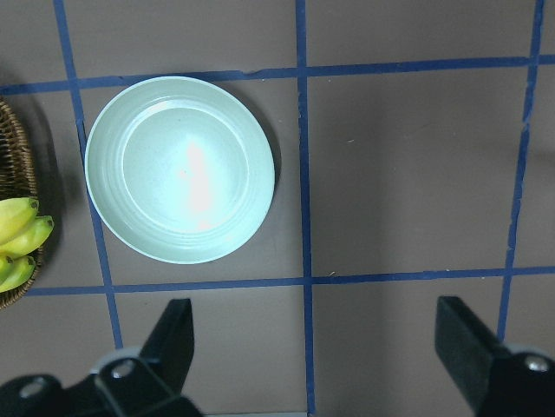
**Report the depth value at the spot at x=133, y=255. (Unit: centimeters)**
About 47.5 centimeters from the camera.

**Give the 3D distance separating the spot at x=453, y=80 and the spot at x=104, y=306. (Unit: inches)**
Looks like 18.7 inches.

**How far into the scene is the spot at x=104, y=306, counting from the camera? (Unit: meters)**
Looks like 0.494 meters.

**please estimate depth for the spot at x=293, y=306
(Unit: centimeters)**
I'd say 49.4 centimeters.

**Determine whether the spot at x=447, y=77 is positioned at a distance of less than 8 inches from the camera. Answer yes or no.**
No

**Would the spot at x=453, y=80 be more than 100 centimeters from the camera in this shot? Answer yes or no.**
No

